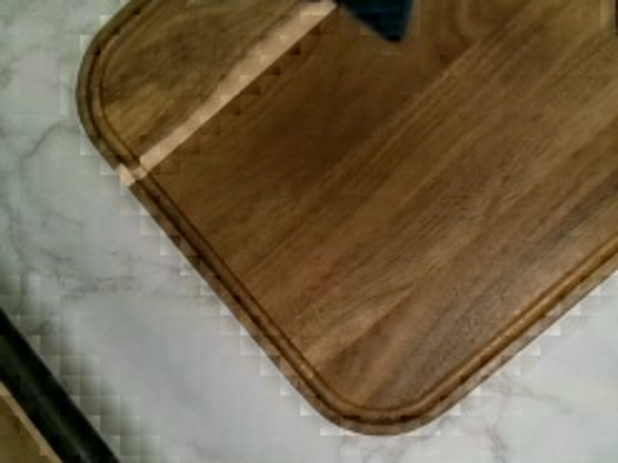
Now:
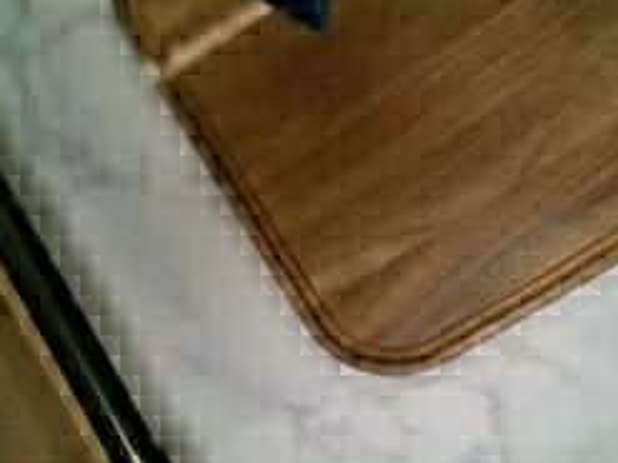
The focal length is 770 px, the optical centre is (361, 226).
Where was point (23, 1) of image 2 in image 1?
out of view
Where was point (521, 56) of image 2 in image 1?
[468, 112]
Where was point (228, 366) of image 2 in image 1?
[238, 447]
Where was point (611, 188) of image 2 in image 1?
[572, 223]
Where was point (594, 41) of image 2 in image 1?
[533, 88]
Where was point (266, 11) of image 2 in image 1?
[223, 106]
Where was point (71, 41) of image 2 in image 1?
[44, 160]
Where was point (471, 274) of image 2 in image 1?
[454, 324]
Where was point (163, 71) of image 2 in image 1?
[135, 174]
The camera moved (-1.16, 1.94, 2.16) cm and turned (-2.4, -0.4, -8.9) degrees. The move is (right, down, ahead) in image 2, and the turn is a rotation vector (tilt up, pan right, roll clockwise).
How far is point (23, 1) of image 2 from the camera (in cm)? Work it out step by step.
Same point in image 1: out of view, so can't triangulate
Estimated depth ~ 46.7 cm
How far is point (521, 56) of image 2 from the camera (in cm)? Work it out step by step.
Same point in image 1: (468, 112)
Lens distortion: small
With the camera's turn undone = (468, 112) rotated by (2.4, 0.4, 8.9) degrees = (493, 97)
Parallax in y = 97 - 56 = 41 px
Pixels from centre = 97 - 226 = -129 px
Depth = (focal length * move down - pixels from centre * move ahead) / parallax = (770 * 1.94 - (-129) * 2.16) / 41 = (1493.8 - (-278.64)) / 41 = 1772.44 / 41 = 43.2 cm
